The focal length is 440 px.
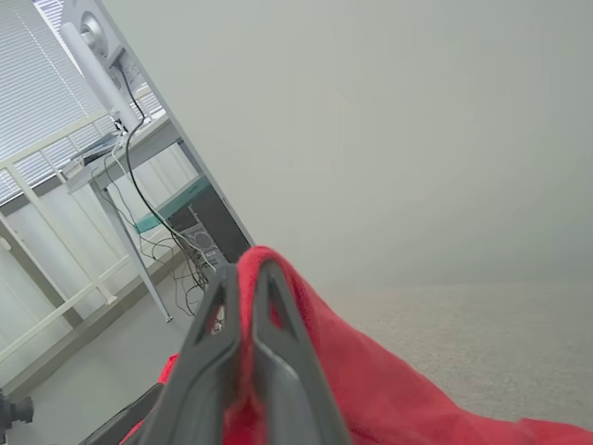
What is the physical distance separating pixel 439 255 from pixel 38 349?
2396mm

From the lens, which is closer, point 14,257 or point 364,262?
point 364,262

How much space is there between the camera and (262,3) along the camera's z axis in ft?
2.513

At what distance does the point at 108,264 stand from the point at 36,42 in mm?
1391

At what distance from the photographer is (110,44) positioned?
113.0cm

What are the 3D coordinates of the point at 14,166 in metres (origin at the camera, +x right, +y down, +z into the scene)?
(-1.591, -0.320, 2.289)

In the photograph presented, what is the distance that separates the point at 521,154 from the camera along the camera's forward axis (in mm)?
671

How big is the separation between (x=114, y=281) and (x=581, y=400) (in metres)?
2.754

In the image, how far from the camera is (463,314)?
1.573 ft

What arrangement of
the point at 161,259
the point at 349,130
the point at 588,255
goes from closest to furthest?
the point at 588,255 < the point at 349,130 < the point at 161,259

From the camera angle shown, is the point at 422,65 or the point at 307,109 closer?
the point at 422,65

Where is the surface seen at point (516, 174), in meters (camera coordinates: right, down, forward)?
(0.324, -0.070, 0.691)

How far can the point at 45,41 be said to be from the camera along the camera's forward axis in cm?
243.1

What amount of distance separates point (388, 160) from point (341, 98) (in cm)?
13.7

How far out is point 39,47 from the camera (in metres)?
2.409

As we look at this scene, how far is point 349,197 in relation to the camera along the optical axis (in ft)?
2.965

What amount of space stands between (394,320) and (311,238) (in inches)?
20.46

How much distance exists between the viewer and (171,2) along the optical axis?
87.1cm

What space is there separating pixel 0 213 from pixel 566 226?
254.9cm

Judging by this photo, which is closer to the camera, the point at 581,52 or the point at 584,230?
the point at 581,52

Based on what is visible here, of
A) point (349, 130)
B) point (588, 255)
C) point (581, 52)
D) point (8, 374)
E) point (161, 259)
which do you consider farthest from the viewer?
point (161, 259)

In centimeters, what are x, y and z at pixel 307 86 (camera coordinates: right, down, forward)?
(1.8, -24.6, 81.1)

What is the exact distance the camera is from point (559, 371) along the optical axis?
0.354 meters
